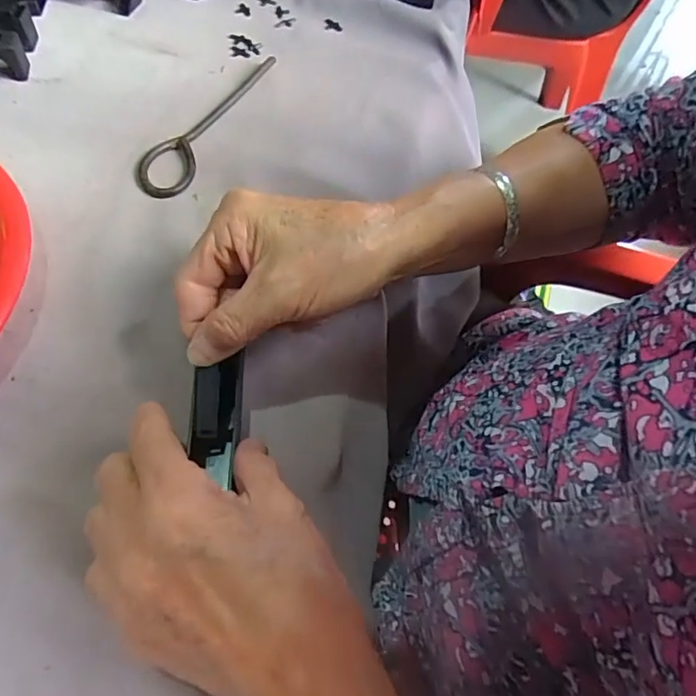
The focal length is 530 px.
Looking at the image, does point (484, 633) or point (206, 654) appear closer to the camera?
point (206, 654)

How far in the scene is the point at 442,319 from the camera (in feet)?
1.332

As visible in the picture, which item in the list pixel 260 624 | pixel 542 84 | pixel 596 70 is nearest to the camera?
pixel 260 624

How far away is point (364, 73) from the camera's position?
1.512ft

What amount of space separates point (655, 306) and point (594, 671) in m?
0.160

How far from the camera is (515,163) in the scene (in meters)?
0.319

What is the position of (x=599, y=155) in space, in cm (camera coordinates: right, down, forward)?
(14.1, -11.0, 31.5)

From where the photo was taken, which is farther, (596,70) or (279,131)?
(596,70)

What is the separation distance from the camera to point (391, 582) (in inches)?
14.32

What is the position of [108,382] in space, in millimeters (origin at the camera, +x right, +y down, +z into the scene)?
(-134, 19, 285)

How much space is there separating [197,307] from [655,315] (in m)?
0.214

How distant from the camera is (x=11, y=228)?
0.328 meters

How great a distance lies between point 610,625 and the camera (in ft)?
0.754

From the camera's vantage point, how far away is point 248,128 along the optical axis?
40.8 centimetres

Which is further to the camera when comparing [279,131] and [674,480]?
[279,131]

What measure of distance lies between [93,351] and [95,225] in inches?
4.22

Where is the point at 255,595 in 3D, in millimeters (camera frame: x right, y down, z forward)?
(-32, 82, 181)

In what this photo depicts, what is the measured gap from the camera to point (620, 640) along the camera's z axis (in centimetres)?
22.7

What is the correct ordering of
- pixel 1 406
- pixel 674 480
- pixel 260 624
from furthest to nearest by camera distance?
pixel 1 406 > pixel 674 480 > pixel 260 624

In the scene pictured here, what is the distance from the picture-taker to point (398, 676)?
0.322m

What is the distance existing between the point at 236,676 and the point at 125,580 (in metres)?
0.048

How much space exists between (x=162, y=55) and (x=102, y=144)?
11.9cm

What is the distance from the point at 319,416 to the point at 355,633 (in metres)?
0.128
